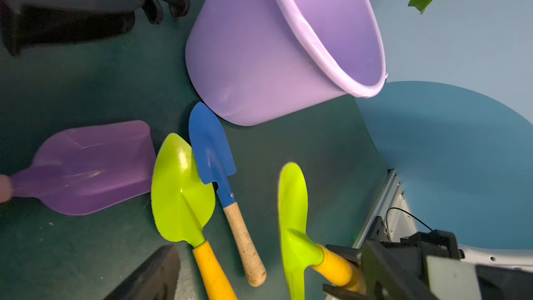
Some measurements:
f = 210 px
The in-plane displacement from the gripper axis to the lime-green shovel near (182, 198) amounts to 9.2cm to the left and 7.6cm down.
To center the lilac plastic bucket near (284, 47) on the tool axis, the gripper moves 1.0cm to the right and 6.5cm up.
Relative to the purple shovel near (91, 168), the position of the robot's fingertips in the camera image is lower.
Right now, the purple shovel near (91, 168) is 17.6cm from the gripper tips.
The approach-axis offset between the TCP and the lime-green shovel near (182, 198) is 10.5cm.
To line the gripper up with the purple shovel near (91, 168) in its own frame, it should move 15.2cm to the left and 2.4cm down.
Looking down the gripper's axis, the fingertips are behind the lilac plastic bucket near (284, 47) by 10.4cm.
